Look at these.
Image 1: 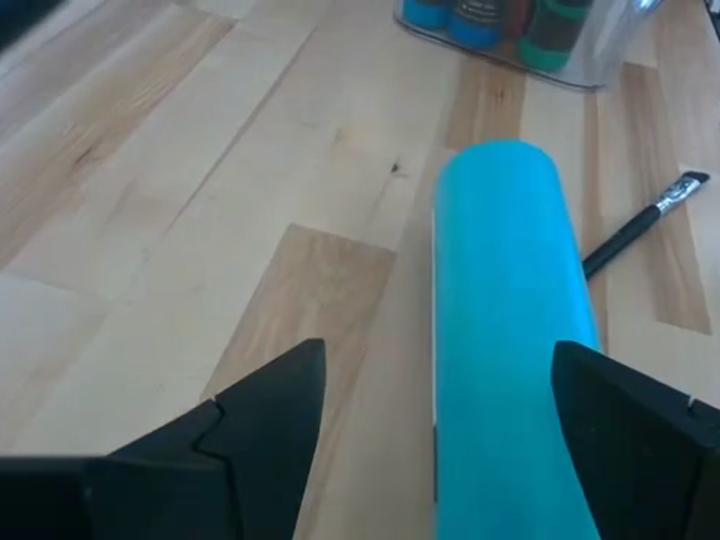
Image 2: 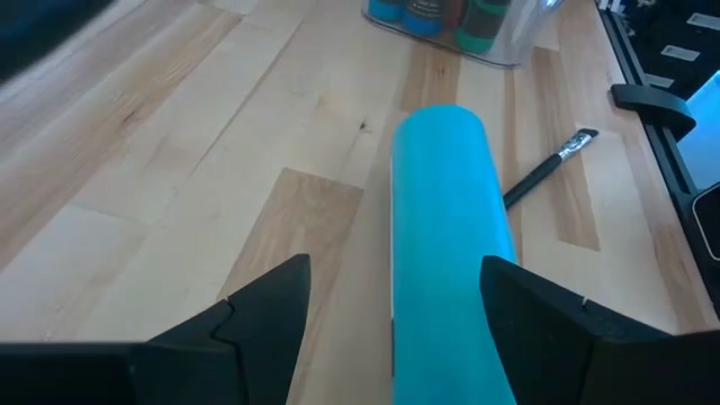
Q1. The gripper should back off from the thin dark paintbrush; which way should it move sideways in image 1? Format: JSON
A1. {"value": "left"}

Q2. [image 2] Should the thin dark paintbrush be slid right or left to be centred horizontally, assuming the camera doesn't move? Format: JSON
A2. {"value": "left"}

